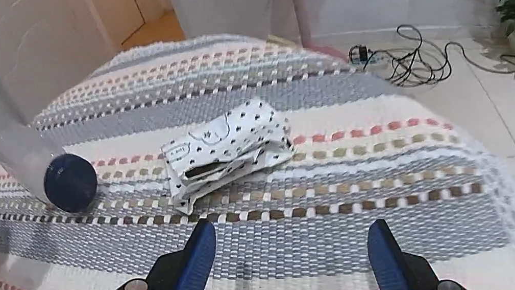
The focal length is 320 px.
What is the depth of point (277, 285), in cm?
14.8
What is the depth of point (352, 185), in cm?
17.9
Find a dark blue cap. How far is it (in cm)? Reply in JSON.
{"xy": [69, 183], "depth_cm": 17.0}
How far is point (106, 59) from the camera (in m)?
1.956
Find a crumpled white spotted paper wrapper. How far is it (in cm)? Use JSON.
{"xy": [225, 151], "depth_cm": 19.4}
